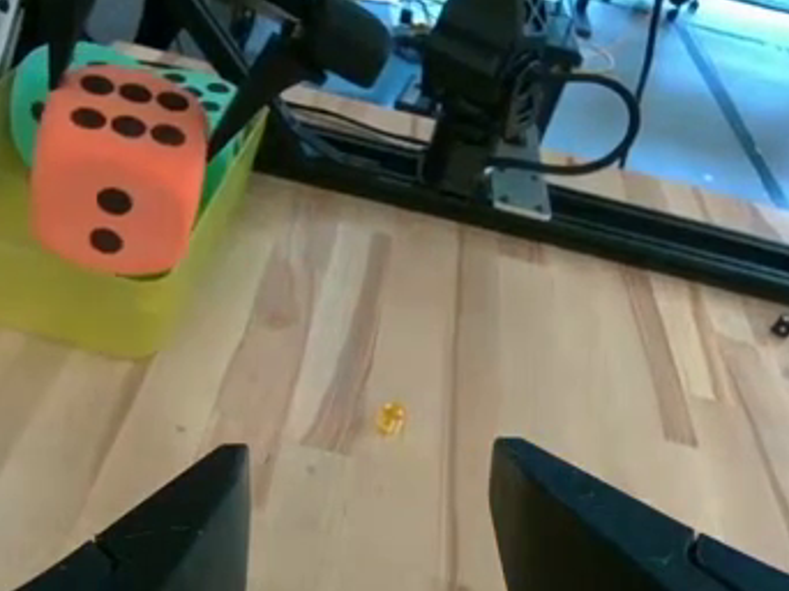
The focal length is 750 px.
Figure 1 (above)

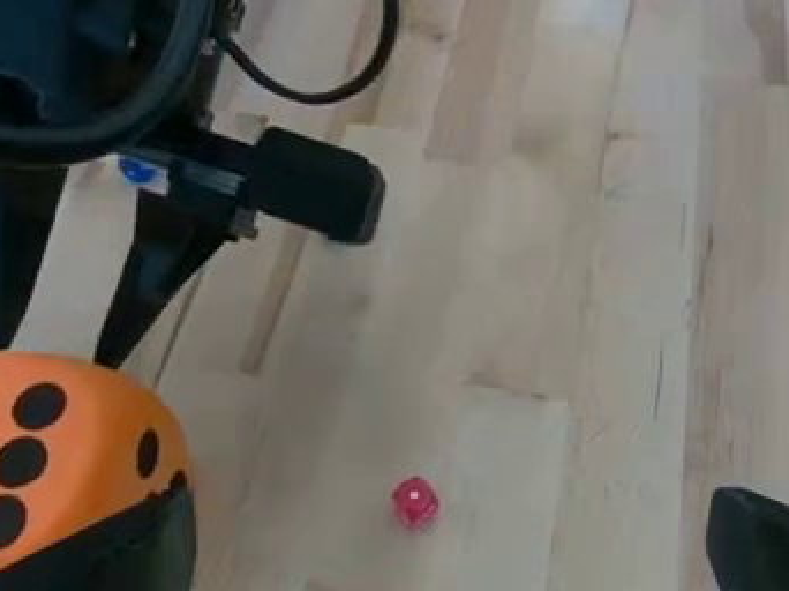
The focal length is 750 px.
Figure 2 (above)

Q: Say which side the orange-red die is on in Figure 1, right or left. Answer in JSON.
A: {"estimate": "left"}
